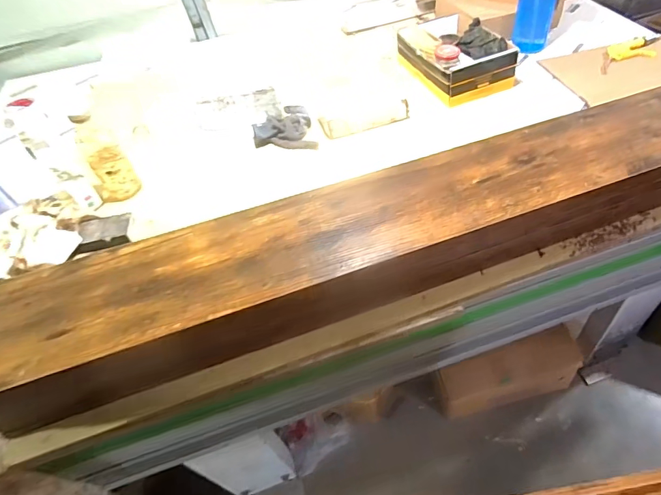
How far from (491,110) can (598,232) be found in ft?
1.611

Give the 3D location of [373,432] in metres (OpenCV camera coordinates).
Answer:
(0.158, 0.654, 1.476)

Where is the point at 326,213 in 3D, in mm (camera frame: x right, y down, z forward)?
(-3, -55, 685)

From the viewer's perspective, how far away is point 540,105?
3.494 feet

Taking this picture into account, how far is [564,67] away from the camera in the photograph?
1.192 metres

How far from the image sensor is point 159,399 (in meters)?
0.662

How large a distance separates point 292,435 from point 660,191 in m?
1.235

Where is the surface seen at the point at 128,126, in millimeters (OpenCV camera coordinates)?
(-527, -322, 1184)

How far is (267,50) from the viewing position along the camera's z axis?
1492mm

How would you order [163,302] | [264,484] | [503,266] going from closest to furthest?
[163,302], [503,266], [264,484]

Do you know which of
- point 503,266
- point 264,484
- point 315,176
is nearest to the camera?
point 503,266

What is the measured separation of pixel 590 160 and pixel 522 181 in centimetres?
14.1

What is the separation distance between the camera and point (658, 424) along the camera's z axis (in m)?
1.316

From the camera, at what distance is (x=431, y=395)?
1.459 meters

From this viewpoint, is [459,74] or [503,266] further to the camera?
[459,74]

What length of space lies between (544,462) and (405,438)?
0.471 m

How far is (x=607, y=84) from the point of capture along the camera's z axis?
1.113 meters

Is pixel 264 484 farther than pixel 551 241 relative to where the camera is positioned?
Yes

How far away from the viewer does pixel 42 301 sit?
0.671 m

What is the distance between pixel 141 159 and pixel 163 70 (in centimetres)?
53.8

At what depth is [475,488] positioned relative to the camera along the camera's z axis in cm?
137.9

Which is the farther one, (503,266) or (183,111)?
(183,111)

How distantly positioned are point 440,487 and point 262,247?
1.226 metres
